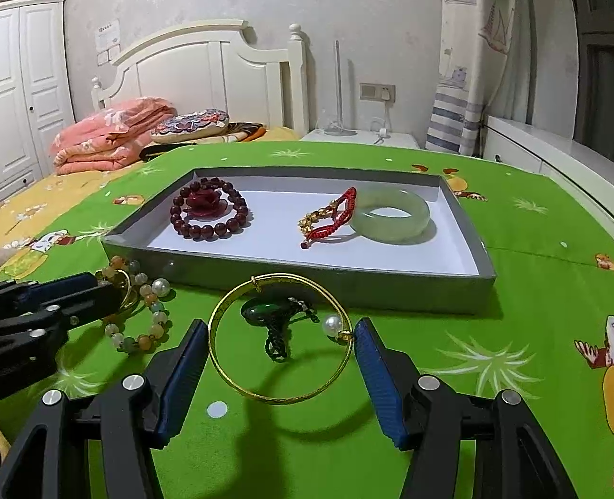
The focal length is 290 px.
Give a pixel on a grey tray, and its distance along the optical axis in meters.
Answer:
(391,295), 0.168 meters

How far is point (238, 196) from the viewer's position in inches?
10.91

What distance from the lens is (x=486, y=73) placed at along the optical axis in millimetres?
647

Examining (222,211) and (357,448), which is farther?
(222,211)

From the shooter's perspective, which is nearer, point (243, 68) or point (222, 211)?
point (222, 211)

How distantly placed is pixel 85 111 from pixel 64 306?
8.060ft

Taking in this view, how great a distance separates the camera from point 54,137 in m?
1.533

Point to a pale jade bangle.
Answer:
(394, 220)

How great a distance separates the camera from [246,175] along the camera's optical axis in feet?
1.060

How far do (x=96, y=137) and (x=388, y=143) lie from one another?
1.379 meters

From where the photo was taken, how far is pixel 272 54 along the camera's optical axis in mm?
1200

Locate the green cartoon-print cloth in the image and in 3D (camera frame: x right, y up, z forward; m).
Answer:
[518,366], at (0.126, -0.067, 0.130)

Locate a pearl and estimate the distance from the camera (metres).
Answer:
[332, 326], 0.157 metres

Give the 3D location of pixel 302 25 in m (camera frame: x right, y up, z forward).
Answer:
(0.005, 1.083, 1.118)

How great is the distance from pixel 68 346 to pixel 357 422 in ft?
0.628

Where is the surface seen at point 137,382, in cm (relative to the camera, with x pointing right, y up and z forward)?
(-4.7, -3.8, 6.6)

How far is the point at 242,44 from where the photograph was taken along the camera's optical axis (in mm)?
1195

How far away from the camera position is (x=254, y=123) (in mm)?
1433

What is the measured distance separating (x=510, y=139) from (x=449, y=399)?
2.621 ft

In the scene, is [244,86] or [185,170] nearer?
[185,170]

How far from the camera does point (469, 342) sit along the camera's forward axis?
0.150 meters

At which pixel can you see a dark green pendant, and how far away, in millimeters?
(263, 315), 171 millimeters

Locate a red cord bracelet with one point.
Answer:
[335, 217]
